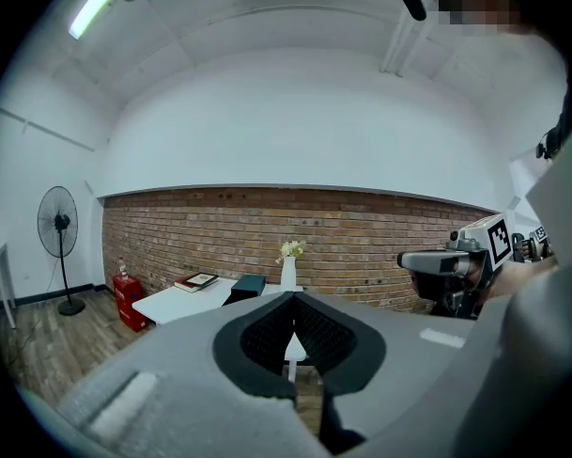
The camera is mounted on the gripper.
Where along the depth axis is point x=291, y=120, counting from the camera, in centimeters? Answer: 82.0cm.
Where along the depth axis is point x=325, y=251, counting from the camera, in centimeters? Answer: 95.1cm.
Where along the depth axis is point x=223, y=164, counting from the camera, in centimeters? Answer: 87.8cm.
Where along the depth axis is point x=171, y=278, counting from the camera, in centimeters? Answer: 107.1cm.
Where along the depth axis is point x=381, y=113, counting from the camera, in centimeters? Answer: 72.6cm.
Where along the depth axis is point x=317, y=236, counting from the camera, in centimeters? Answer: 95.8cm.
